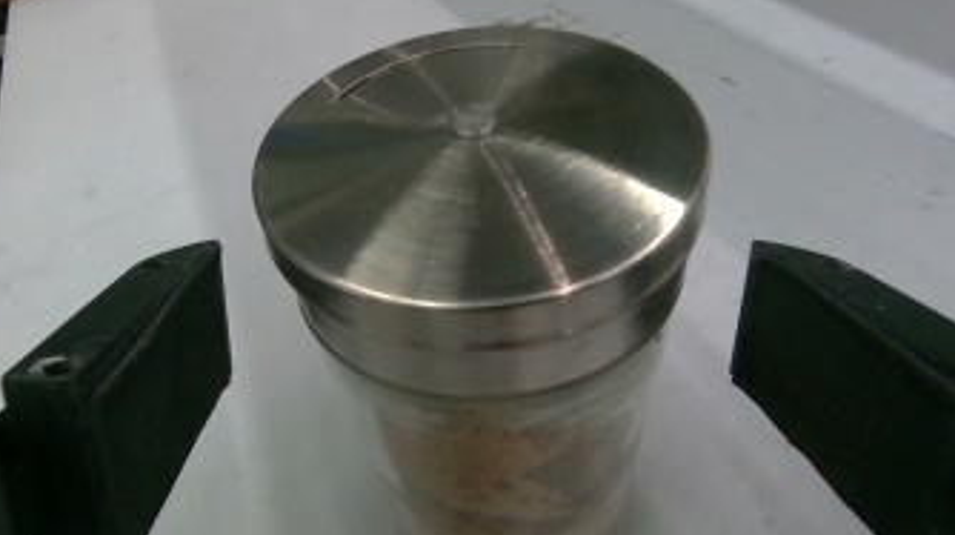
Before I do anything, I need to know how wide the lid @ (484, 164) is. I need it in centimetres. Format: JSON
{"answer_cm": 4.3}
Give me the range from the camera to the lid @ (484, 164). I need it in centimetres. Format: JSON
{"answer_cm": 6.4}
